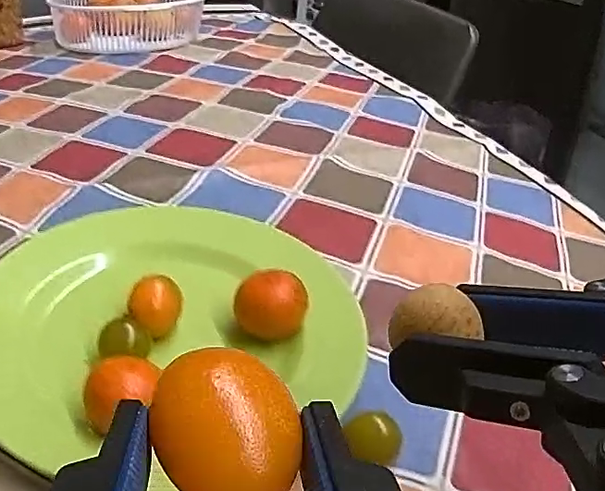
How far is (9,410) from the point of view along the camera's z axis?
0.23m

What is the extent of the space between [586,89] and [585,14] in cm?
20.5

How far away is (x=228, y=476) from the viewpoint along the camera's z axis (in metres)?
0.10

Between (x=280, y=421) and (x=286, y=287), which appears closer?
(x=280, y=421)

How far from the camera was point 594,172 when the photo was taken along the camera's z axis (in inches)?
56.18

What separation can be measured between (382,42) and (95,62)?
421 mm

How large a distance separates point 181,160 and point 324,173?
126 millimetres

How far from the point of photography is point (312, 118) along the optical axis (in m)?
0.61

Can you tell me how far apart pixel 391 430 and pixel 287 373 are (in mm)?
64

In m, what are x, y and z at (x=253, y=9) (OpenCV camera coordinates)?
(-0.092, -0.503, 1.139)

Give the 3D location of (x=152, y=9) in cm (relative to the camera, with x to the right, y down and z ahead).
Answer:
(-20.0, -33.1, 72.4)

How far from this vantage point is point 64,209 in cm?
40.1

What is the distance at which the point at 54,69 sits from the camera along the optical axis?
69.4 cm

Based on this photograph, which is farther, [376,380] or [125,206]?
[125,206]

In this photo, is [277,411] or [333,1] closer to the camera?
[277,411]

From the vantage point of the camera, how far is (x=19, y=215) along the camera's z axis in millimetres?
388

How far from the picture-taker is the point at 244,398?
4.43 inches

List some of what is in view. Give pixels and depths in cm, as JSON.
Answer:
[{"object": "orange", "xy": [227, 431], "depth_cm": 10.7}]
